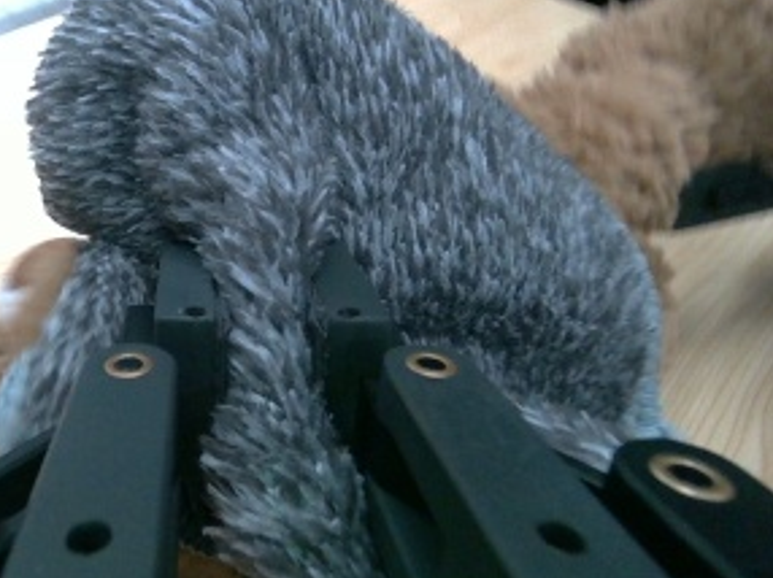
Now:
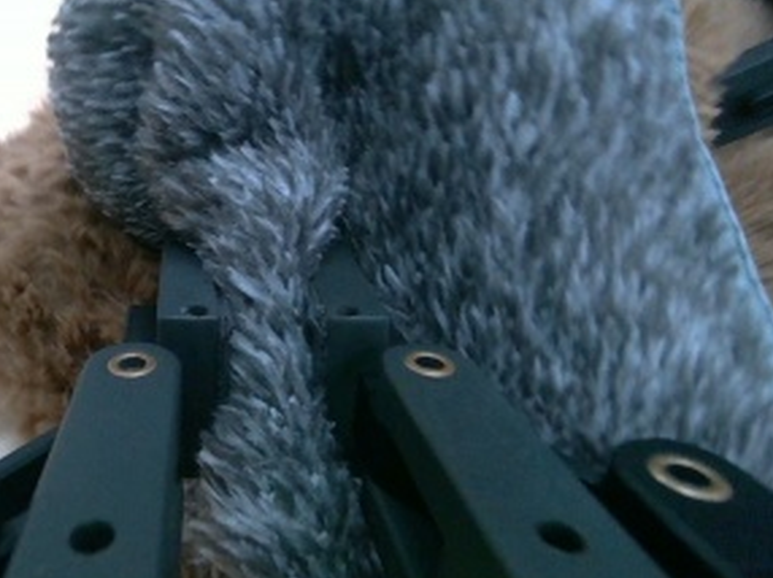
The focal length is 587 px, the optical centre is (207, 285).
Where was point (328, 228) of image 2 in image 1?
moved
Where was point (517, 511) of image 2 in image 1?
on the gripper
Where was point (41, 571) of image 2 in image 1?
on the gripper
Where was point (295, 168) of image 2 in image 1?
moved
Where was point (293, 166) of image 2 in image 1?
moved
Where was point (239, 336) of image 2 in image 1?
moved
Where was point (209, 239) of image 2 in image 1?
moved
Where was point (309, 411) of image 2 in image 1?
moved
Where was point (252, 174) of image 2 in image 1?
moved
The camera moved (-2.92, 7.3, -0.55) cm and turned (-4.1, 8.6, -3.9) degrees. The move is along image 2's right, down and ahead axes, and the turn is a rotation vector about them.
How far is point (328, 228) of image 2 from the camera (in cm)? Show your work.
Same point in image 1: it moved, so can't triangulate
Estimated depth ≈ 9.7 cm
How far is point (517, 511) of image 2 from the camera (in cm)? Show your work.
Same point in image 1: it moves with the camera, so can't triangulate
Estimated depth ≈ 5.3 cm
